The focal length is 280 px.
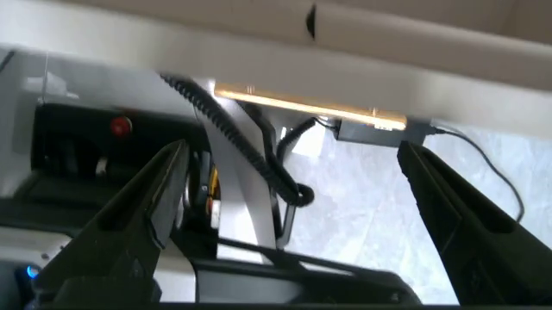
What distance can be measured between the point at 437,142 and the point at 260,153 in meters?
0.47

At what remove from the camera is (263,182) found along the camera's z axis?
1.652 feet

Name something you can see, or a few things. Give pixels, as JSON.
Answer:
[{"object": "gold drawer handle", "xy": [310, 103]}]

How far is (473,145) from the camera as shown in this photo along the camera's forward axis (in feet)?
2.23

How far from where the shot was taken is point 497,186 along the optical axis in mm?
726

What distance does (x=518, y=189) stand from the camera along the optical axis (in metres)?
0.73

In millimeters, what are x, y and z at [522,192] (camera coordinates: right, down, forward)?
(658, 97, 734)

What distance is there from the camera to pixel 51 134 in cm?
48.8

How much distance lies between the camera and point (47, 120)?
48.0 centimetres

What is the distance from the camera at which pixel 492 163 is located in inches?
27.50

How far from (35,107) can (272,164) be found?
413 mm

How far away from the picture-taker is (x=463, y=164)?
70.0 cm

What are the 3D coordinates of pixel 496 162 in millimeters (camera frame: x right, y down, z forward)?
(560, 16, 698)
